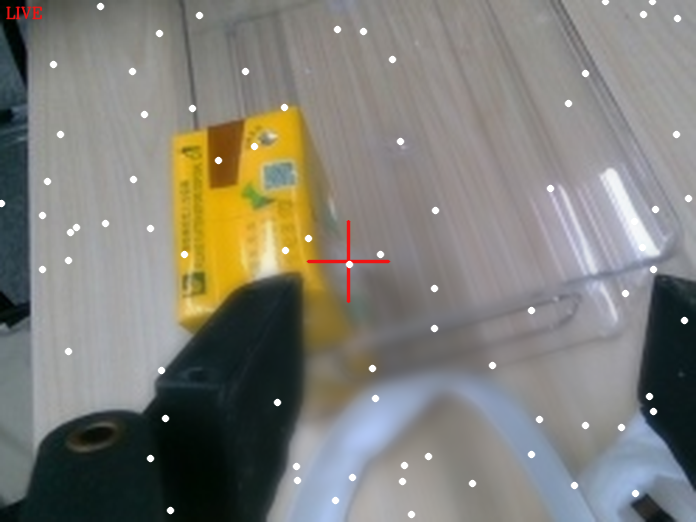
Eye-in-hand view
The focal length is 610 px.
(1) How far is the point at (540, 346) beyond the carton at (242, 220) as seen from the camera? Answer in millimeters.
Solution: 80 mm
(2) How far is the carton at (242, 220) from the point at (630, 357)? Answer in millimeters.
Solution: 170 mm
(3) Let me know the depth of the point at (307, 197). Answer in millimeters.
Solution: 173 mm
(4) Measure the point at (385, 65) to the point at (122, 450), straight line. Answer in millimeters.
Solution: 307 mm
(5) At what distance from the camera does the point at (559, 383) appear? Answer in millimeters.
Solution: 244 mm
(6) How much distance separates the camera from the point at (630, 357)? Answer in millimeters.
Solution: 242 mm
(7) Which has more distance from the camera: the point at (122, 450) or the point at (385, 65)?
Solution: the point at (385, 65)
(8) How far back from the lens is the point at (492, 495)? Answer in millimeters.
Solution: 231 mm
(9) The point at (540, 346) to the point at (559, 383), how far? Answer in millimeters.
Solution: 17 mm
